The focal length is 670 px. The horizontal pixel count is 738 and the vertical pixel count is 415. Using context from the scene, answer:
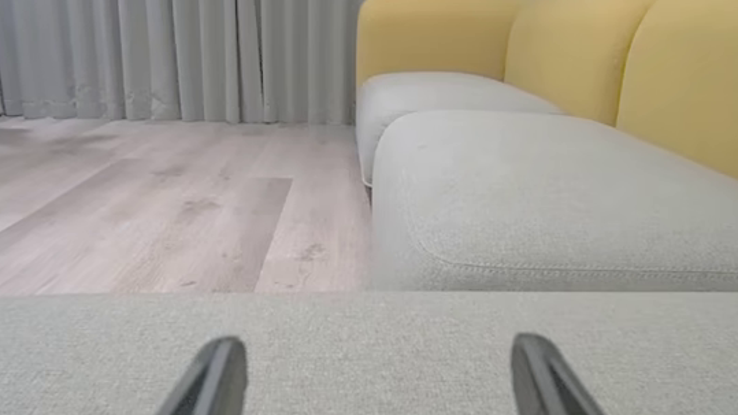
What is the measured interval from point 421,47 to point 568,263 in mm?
2326

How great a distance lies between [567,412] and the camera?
0.084 meters

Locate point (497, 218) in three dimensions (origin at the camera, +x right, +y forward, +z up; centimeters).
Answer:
(14.2, 73.8, -1.3)

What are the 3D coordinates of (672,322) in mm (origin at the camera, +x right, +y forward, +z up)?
(194, 416, -73)

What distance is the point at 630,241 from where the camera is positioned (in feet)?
2.279

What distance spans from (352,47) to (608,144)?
8.842 ft

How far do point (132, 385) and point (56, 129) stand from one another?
3387 mm

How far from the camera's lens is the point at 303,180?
8.107 feet

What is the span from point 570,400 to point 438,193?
2.559 feet

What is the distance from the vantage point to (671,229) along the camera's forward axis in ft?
2.356

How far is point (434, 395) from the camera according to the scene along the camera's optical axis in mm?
322

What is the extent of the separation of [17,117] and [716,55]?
137.99 inches

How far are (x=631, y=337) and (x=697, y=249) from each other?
0.348 m

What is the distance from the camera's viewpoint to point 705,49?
51.28 inches

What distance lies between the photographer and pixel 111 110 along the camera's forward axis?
372.2 cm

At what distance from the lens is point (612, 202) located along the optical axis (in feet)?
2.581

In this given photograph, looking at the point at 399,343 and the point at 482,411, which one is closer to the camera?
the point at 482,411

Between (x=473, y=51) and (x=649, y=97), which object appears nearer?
(x=649, y=97)

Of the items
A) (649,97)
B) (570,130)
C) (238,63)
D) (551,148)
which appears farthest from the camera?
(238,63)

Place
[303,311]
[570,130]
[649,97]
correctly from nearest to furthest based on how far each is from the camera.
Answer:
[303,311]
[570,130]
[649,97]

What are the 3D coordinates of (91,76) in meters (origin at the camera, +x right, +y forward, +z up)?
(-1.477, 3.681, 0.691)

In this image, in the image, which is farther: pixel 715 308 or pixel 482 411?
pixel 715 308

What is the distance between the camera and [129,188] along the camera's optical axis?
2.262 m
